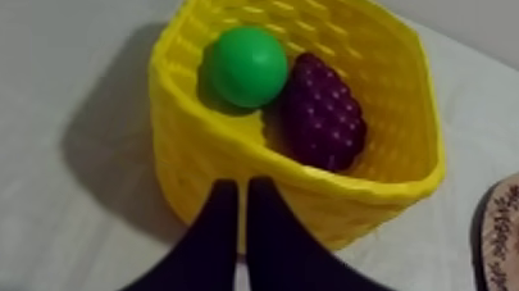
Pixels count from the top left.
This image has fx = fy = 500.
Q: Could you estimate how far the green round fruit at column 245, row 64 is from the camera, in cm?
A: 37.7
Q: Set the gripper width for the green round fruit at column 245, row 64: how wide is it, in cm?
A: 6.8
